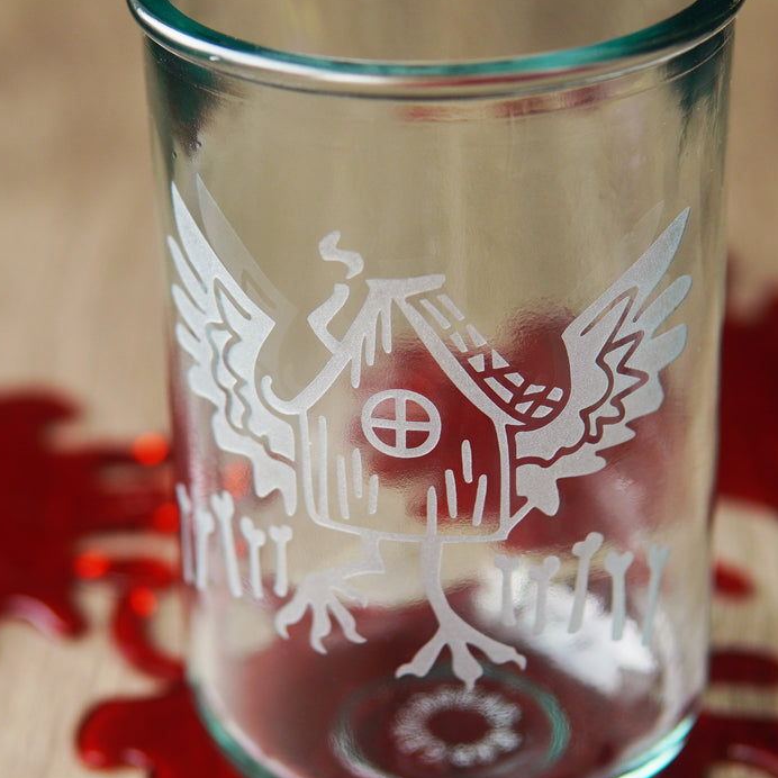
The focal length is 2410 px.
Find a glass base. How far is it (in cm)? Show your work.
Position in the image: (461, 776)
Opposite edges: (227, 757), (661, 768)
Apparent size = √((661 - 227)² + (768 - 757)²) = 434 px
Physical size ≈ 6.5 cm
Distance = focal length × physical size / apparent size = 2410 × 6.5 / 434 = 36.1 cm
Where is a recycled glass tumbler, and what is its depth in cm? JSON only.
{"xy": [441, 337], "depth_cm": 32.3}
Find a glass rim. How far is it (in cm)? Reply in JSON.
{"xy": [442, 72], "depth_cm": 29.9}
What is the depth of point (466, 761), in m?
0.359
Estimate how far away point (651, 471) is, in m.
0.344
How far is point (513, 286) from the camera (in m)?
0.327
